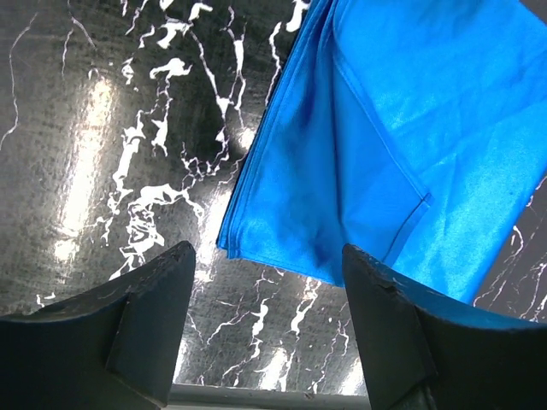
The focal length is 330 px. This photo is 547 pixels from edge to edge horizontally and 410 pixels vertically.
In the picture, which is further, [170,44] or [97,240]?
[97,240]

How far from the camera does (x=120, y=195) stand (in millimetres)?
208

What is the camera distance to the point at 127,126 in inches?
7.75

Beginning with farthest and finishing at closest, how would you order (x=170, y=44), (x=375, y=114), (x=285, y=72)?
(x=375, y=114), (x=285, y=72), (x=170, y=44)

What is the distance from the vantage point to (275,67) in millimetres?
209

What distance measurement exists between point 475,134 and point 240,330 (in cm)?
24.8

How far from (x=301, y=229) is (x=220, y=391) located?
0.160m

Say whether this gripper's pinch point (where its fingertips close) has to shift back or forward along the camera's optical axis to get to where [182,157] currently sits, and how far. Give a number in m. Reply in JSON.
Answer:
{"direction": "forward", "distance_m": 0.062}

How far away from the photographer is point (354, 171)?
246 millimetres

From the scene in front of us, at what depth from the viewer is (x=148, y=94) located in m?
0.194

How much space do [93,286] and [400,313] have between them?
0.686ft

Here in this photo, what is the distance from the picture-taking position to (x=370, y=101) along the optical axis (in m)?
0.232

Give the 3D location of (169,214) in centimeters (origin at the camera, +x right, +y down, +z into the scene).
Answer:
(-7.0, 0.4, 22.1)

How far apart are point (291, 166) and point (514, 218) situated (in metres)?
0.230

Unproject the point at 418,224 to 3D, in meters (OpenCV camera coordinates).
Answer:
(0.121, 0.014, 0.279)

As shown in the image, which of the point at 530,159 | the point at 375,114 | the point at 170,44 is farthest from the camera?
the point at 530,159

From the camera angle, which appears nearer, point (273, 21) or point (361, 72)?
point (273, 21)

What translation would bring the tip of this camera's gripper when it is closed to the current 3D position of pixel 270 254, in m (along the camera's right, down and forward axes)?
(-0.001, 0.015, 0.100)

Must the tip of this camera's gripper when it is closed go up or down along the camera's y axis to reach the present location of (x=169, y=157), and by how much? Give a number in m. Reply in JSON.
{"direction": "up", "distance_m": 0.051}

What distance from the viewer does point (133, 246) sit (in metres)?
0.221

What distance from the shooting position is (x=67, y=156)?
19.3 cm

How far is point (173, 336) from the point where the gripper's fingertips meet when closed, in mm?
54

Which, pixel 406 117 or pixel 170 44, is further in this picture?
pixel 406 117

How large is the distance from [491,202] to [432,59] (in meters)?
0.142

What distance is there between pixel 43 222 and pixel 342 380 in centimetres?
28.6

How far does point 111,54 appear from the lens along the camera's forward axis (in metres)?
0.183

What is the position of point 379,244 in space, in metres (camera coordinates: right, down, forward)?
(0.086, 0.030, 0.274)
